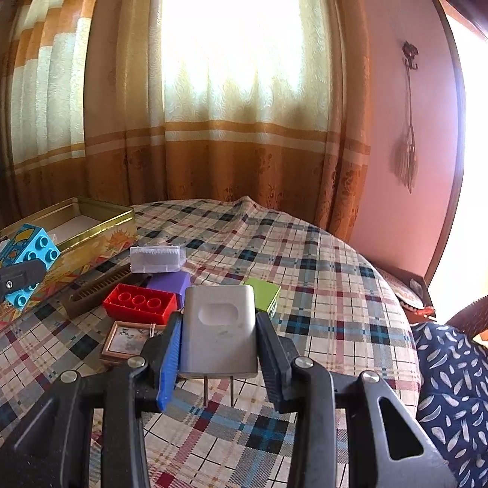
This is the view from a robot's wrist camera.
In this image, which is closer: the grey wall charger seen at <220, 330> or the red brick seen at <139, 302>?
grey wall charger

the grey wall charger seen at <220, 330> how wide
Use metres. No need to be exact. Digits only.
0.03

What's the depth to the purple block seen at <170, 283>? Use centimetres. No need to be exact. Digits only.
22

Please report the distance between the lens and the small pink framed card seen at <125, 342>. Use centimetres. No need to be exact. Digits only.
16

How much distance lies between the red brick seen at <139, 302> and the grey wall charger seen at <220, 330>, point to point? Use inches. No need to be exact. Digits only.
5

